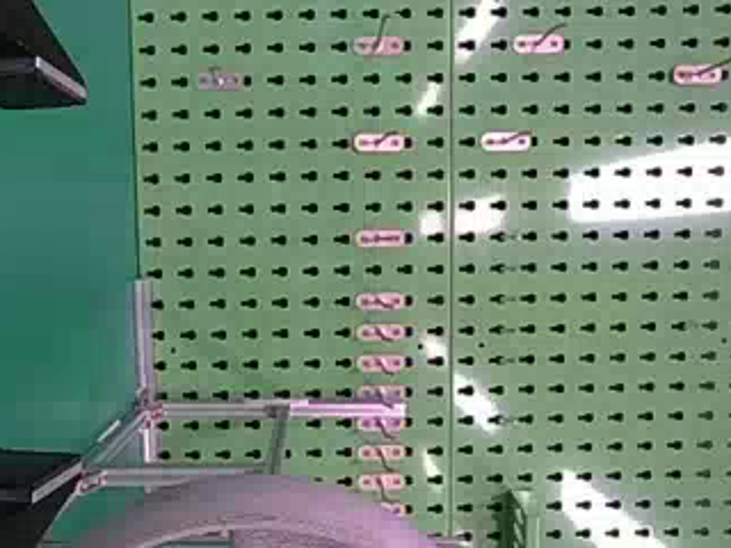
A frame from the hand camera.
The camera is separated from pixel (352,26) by 76.2 centimeters.
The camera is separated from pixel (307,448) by 79.6 centimeters.
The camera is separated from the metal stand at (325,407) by 77.4 centimeters.
